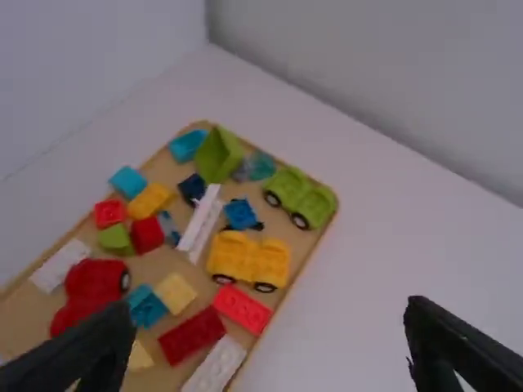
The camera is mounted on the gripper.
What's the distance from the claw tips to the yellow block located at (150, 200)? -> 35.4 centimetres
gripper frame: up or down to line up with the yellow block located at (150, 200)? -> down
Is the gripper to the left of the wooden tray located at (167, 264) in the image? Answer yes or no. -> no
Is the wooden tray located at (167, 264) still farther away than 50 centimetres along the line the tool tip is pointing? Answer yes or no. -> no
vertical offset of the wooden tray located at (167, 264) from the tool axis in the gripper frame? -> down by 17.1 centimetres
